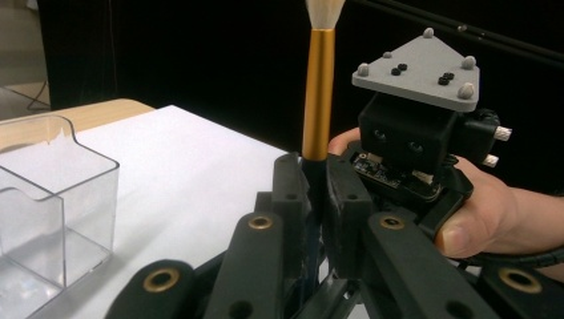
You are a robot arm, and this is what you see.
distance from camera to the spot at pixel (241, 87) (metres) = 1.107
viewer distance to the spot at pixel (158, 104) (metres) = 1.283
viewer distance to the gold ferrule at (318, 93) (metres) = 0.089
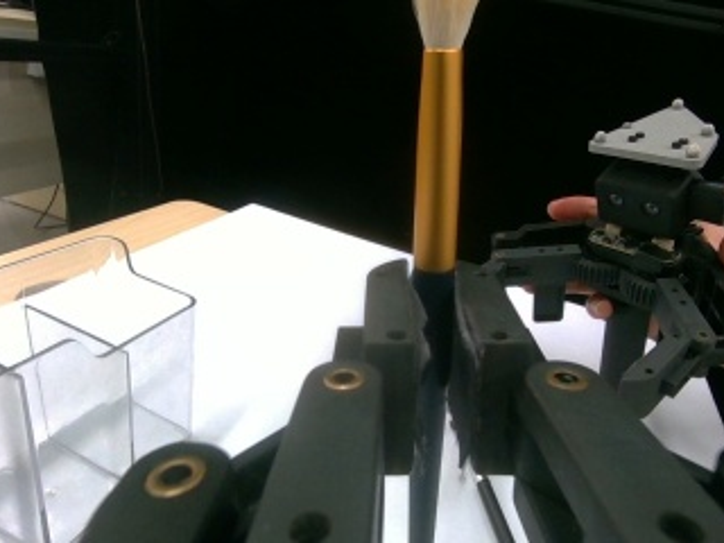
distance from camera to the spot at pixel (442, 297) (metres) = 0.094
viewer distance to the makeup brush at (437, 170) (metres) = 0.089
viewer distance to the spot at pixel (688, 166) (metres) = 0.224
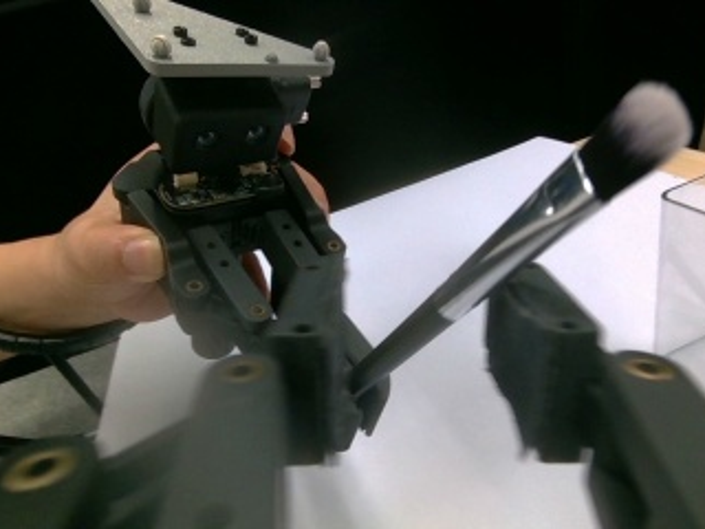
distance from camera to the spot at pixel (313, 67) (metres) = 0.180
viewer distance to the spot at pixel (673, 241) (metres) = 0.202
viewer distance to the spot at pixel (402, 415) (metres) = 0.265
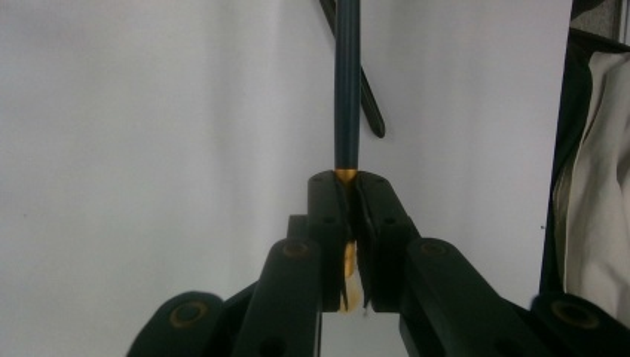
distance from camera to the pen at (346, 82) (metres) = 0.081
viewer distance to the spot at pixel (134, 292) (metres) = 0.155
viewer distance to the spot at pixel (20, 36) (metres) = 0.149
